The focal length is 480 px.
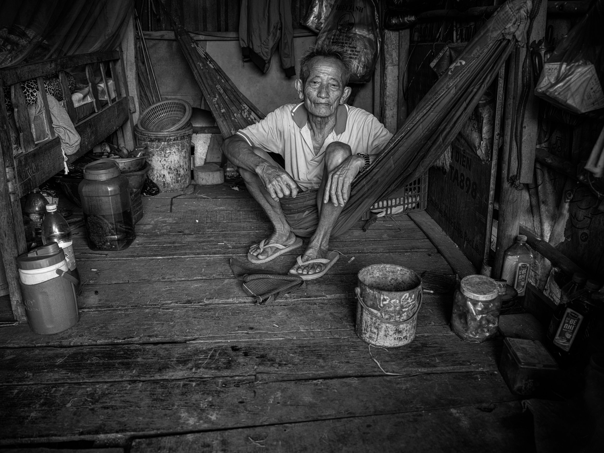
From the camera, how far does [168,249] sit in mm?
2709

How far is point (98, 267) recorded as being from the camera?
2.50 m

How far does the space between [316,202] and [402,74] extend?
1677 millimetres

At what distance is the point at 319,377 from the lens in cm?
169

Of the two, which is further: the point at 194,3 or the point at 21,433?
the point at 194,3

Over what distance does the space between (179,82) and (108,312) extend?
2.65 meters

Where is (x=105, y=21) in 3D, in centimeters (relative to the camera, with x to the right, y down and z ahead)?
(-130, -136, 320)

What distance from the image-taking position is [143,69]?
4086 millimetres

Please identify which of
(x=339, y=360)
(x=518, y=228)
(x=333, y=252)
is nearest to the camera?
(x=339, y=360)

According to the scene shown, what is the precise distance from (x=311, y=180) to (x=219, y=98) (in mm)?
1400

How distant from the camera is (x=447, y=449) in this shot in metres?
1.39

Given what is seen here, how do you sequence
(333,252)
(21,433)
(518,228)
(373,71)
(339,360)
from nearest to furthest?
(21,433), (339,360), (518,228), (333,252), (373,71)

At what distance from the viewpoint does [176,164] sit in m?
3.70

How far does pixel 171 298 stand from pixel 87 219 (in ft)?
2.67

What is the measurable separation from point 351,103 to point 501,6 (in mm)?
2253

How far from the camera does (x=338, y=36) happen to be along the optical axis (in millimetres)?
3629

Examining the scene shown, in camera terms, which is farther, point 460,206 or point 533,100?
point 460,206

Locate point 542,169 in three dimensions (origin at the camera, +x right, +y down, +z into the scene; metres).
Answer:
(1.04, -0.24, 2.08)

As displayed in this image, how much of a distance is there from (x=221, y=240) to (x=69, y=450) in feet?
5.16

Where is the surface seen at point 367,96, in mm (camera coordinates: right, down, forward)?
(560, -1105, 4098)

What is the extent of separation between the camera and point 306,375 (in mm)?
1697

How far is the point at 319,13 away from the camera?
12.6 ft

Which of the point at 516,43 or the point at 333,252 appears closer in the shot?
the point at 516,43
